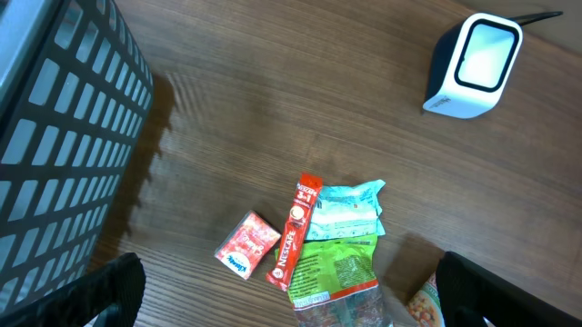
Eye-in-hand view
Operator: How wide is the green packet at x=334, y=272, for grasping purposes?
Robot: 7.6 centimeters
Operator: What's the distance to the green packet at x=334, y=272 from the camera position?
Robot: 40.3 centimeters
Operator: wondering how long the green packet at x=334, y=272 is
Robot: 10.9 centimeters
